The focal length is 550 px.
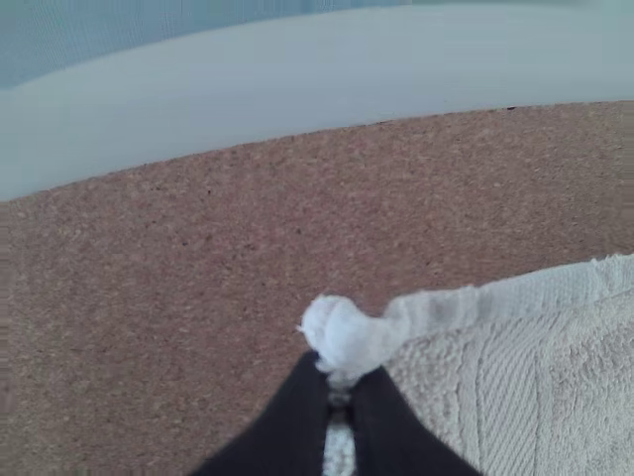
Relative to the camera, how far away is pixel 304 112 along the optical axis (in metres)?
0.176

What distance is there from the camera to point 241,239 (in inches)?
6.43

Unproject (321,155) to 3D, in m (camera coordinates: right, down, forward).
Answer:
(-0.006, -0.029, 0.173)

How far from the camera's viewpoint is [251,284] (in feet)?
0.529

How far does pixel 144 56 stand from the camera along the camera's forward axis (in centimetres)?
17.2

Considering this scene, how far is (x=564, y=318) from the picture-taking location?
163 mm

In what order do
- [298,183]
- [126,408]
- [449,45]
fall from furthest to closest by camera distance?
[449,45]
[298,183]
[126,408]

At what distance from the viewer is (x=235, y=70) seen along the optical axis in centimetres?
17.6

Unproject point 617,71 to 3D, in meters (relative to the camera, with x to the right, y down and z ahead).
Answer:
(0.126, -0.080, 0.207)

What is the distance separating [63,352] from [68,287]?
0.021m

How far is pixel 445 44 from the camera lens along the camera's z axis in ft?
0.628

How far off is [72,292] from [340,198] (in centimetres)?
9.0

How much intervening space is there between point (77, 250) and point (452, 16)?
0.532 feet

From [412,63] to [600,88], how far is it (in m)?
0.088

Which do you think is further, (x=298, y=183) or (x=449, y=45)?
(x=449, y=45)

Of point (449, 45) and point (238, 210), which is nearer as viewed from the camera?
point (238, 210)

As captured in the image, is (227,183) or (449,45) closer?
(227,183)

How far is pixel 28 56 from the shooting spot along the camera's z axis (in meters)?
0.169

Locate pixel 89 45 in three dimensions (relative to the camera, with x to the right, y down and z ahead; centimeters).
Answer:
(-9.6, -7.7, 17.4)

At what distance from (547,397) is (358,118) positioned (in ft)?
0.362

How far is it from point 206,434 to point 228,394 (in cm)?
1.5

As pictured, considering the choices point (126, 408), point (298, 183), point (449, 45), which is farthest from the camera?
point (449, 45)

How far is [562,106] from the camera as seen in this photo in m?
0.193
